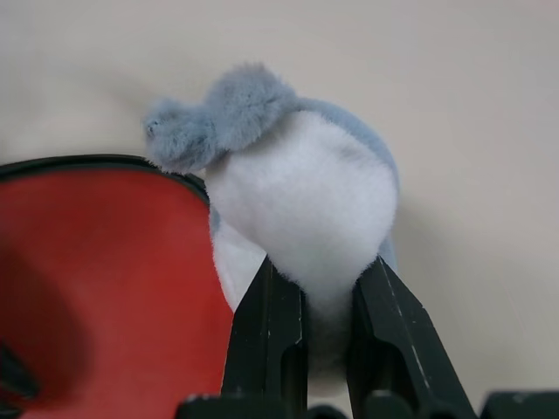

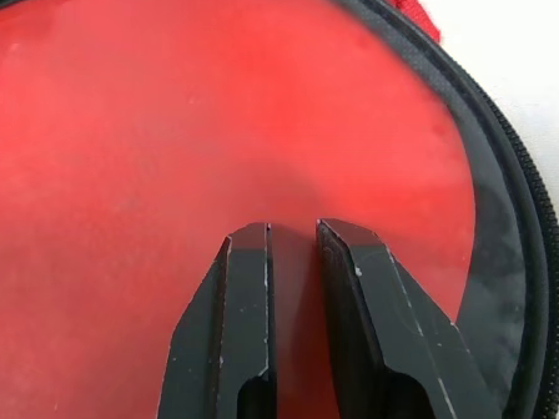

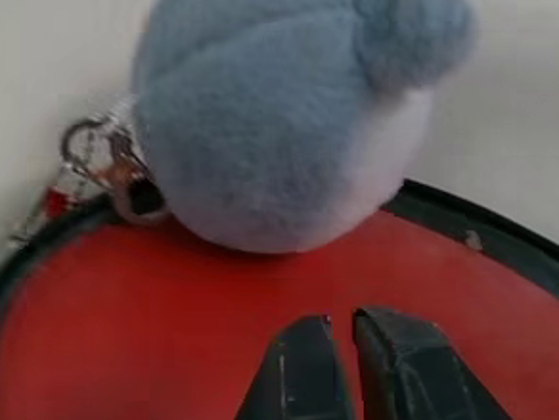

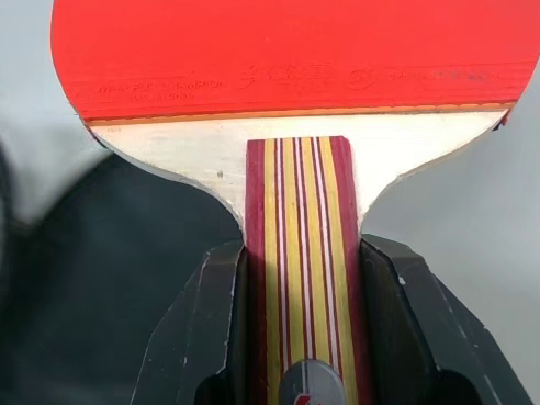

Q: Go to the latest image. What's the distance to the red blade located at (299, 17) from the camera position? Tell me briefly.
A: Estimated at 0.123 m.
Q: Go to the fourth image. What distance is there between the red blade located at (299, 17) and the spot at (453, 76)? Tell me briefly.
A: My estimate is 0.046 m.
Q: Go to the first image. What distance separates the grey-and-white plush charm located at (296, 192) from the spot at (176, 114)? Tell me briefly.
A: approx 0.031 m
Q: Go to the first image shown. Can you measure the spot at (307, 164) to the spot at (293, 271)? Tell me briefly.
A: My estimate is 0.021 m.
